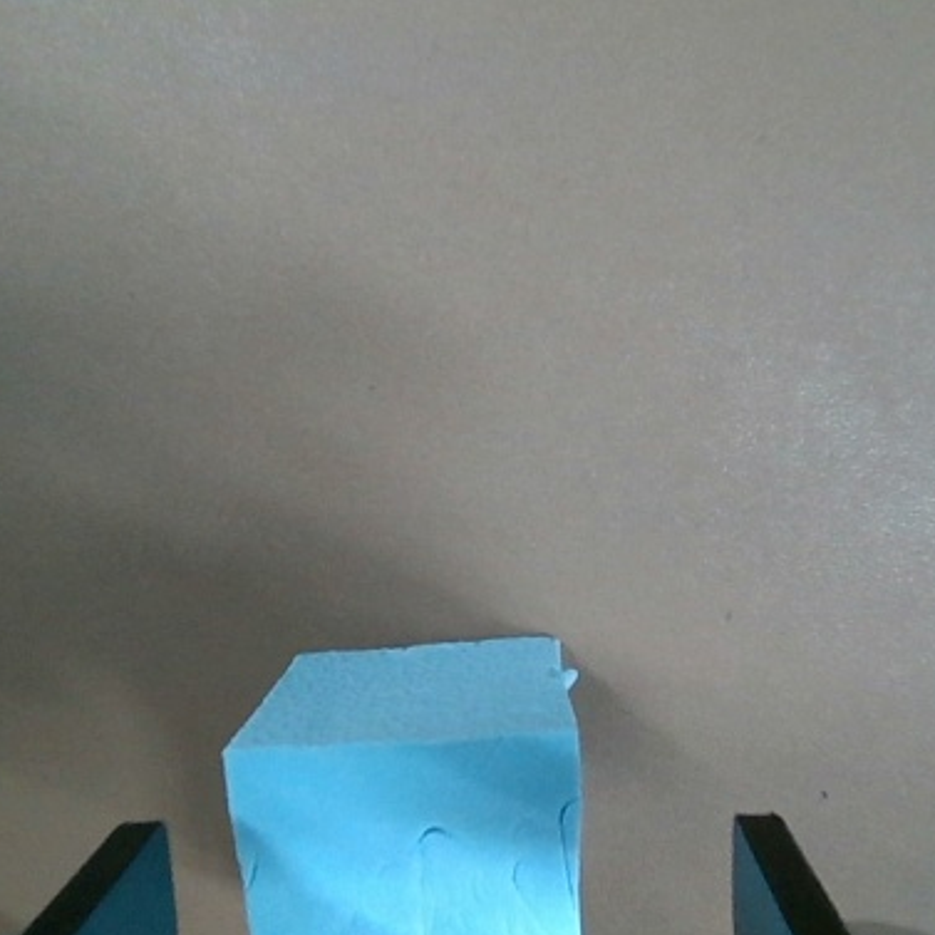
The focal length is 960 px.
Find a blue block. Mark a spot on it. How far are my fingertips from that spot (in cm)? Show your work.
Where the fingertips would meet: at (458, 866), depth ≈ 16.4 cm
Blue block: at (417, 856), depth ≈ 14.0 cm
Forward = object depth − fingertip depth = 14.0 − 16.4 = -2.4 cm
Right of the fingertips ≈ -0.4 cm
Down from the fingertips ≈ -1.0 cm
Distance = √(forward² + right² + down²) = √((-2.4)² + (-0.4)² + (-1.0)²) = 2.6 cm
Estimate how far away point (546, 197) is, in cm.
19.9
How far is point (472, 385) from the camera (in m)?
0.203
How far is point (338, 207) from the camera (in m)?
0.199
